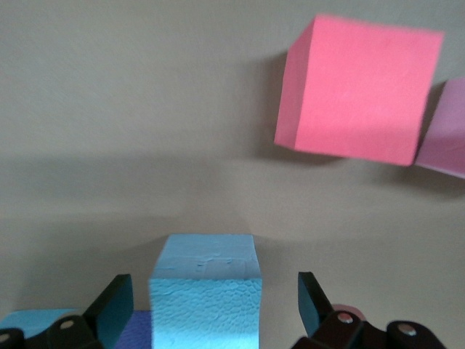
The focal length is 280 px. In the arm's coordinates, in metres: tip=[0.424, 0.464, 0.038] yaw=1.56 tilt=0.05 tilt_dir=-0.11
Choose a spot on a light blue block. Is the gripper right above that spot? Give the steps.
Light blue block: at (205, 291)
Spot straight below the gripper: (215, 278)
Error right in the image ≈ -0.004 m
Error up in the image ≈ 0.003 m
Image right, in the arm's axes = (cos(yaw), sin(yaw)) = (cos(1.56), sin(1.56)) = (0.011, 1.000)
Image up, in the arm's axes = (-sin(yaw), cos(yaw)) = (-1.000, 0.011)
Move = error right × image right + error up × image up = -0.004 × (0.011, 1.000) + 0.003 × (-1.000, 0.011) = (-0.003, -0.004) m
Goal = tip + move = (0.424, 0.464) + (-0.003, -0.004) = (0.421, 0.460) m
Length of the move = √((-0.003)² + (-0.004)²) = 0.005 m
Lined up (within 0.02 m)? 0.005 < 0.02, so yes
